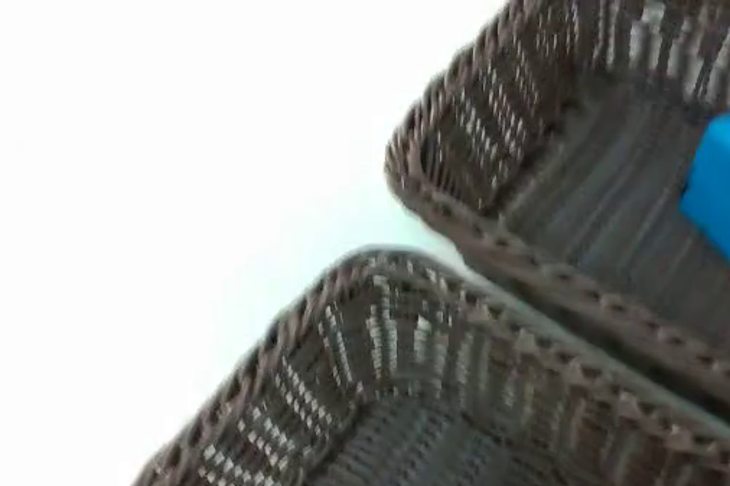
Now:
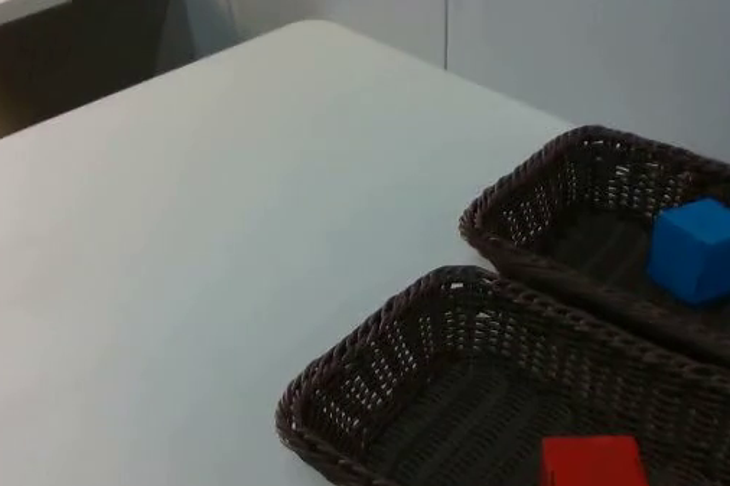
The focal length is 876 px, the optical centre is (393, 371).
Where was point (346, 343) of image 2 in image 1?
[204, 421]
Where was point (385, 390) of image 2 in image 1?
[278, 464]
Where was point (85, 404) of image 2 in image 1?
out of view
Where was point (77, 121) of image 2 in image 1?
out of view
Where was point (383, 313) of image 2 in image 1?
[261, 354]
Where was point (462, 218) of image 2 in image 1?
[390, 152]
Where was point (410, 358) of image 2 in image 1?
[314, 404]
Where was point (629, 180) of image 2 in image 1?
[663, 31]
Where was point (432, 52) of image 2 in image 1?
out of view
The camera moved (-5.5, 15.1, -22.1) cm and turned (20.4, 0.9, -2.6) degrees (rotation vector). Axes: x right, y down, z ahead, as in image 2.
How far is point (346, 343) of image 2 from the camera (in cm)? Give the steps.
Match in image 1: (204, 421)
Lens distortion: small
Without the rotation = (204, 421) rotated by (-20.4, -0.9, 2.6) degrees = (162, 745)
Disparity in y = 745 - 343 = 402 px
Pixels from centre = 745 - 371 = 374 px
Depth = (focal length * move down - pixels from centre * move ahead) / disparity = (876 * 15.1 - 374 * (-22.1)) / 402 = (13227.6 - (-8265.4)) / 402 = 21493 / 402 = 53.5 cm
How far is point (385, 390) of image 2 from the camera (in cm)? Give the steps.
Match in image 1: (278, 464)
Lens distortion: small
Without the rotation = (278, 464) rotated by (-20.4, -0.9, 2.6) degrees = (238, 801)
Disparity in y = 801 - 390 = 411 px
Pixels from centre = 801 - 371 = 430 px
Depth = (focal length * move down - pixels from centre * move ahead) / disparity = (876 * 15.1 - 430 * (-22.1)) / 411 = (13227.6 - (-9503)) / 411 = 22730.6 / 411 = 55.3 cm
